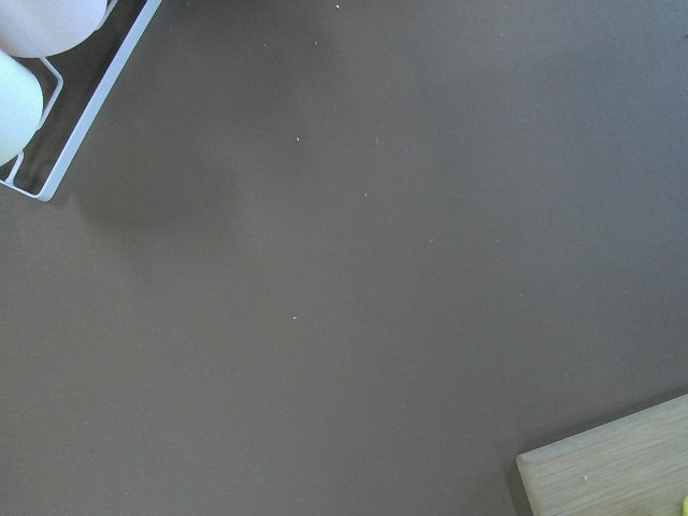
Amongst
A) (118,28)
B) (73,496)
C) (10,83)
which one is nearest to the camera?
(10,83)

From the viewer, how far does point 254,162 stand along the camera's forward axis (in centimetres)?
37.3

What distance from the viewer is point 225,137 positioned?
1.226ft

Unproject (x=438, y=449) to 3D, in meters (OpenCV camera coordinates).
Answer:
(0.068, 0.137, 0.362)

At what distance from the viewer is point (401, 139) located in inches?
15.01

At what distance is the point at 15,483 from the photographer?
34.4 centimetres

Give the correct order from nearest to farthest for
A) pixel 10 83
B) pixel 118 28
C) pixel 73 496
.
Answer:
pixel 10 83 → pixel 73 496 → pixel 118 28

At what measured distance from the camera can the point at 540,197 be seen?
0.38 meters

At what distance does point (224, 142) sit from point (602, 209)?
29.3 cm

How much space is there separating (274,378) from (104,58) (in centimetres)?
26.8

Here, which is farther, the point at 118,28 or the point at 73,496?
the point at 118,28

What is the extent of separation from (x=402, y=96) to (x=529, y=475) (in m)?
0.29

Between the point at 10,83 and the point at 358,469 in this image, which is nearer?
the point at 10,83

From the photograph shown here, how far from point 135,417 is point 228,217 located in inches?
6.14

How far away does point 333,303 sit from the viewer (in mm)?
367

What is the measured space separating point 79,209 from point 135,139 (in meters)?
0.07

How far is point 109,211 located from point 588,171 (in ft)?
1.19

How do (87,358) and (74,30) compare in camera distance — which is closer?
(74,30)

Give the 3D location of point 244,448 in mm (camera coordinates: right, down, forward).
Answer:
(-71, 133, 355)

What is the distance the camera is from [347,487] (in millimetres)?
356

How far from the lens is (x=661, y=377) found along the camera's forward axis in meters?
0.38

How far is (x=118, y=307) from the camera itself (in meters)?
0.36

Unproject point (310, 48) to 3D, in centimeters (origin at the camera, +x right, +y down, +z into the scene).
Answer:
(-2.6, -16.3, 38.3)
